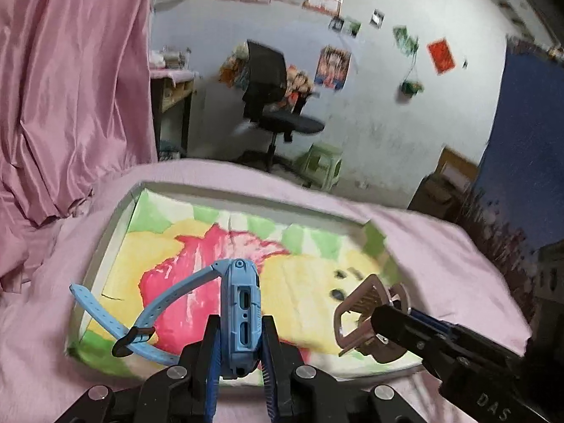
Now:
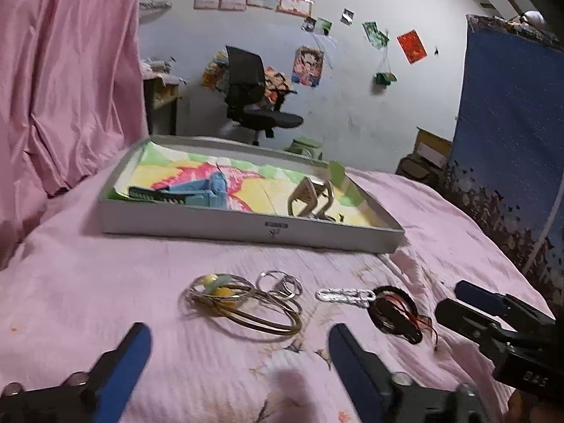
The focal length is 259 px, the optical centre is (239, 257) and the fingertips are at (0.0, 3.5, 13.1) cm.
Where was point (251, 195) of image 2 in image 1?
[271, 294]
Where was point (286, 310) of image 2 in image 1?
out of view
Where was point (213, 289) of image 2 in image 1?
out of view
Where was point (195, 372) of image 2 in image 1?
out of view
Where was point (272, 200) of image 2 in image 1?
[298, 305]
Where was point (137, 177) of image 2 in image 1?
[124, 259]
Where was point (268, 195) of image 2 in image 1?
[292, 293]
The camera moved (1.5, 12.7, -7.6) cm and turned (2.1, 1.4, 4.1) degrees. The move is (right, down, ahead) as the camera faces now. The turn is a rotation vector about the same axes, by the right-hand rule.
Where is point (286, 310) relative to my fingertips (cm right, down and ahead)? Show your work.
In image 1: out of view, so can't triangulate
Depth by eye ≈ 17.3 cm
Right of the camera ≈ 3.2 cm
Down from the camera ≈ 3.7 cm
From the fingertips = (right, down, depth) - fingertips = (3.2, 3.7, 17.3) - (0.0, 3.5, 13.1) = (3.2, 0.2, 4.2) cm
Would the fingertips close on that exact spot? no
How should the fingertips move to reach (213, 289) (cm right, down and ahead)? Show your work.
In image 1: out of view, so can't triangulate
Depth by eye ≈ 16.9 cm
Right of the camera = (x - centre x) × depth / focal length = (213 - 239) × 16.9 / 259 = -1.7 cm
Down from the camera = (y - centre y) × depth / focal length = (289 - 257) × 16.9 / 259 = 2.1 cm
From the fingertips = (right, down, depth) - fingertips = (-1.7, 2.1, 16.9) - (0.0, 3.5, 13.1) = (-1.7, -1.4, 3.8) cm
Would the fingertips close on that exact spot? no
